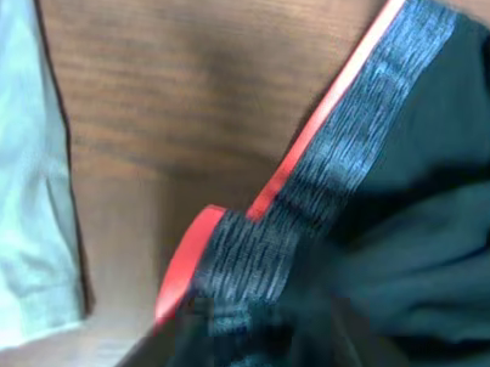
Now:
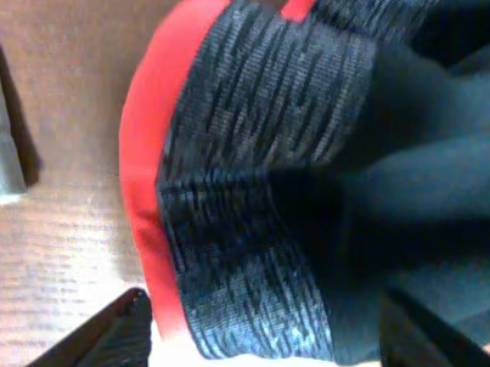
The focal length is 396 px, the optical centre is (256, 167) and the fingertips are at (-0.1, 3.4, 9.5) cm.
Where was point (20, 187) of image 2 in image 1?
[83, 316]
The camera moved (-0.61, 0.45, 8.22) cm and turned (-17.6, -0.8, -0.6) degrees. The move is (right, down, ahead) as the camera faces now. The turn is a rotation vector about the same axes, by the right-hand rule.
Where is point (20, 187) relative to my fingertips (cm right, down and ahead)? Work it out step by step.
In image 1: (83, 316)
Lens distortion: small
With the camera's turn undone = (83, 316) rotated by (17.6, 0.8, 0.6) degrees = (99, 186)
Shift in x = 99 - 20 = 79 px
Pixels from centre = 99 - 256 = -157 px
Depth = (focal length * move right - pixels from centre * move ahead) / shift = (396 * (-0.61) - (-157) * 8.22) / 79 = (-241.56 - (-1290.54)) / 79 = 1048.98 / 79 = 13.3 cm
Right of the camera = (x - centre x) * depth / focal length = (20 - 256) * 13.3 / 396 = -7.9 cm
Down from the camera = (y - centre y) * depth / focal length = (187 - 167) * 13.3 / 396 = 0.7 cm
From the fingertips = (right, down, depth) - fingertips = (-7.9, 0.7, 13.3) - (-0.1, 3.4, 9.5) = (-7.8, -2.7, 3.8) cm
Is that point where the fingertips would close? no
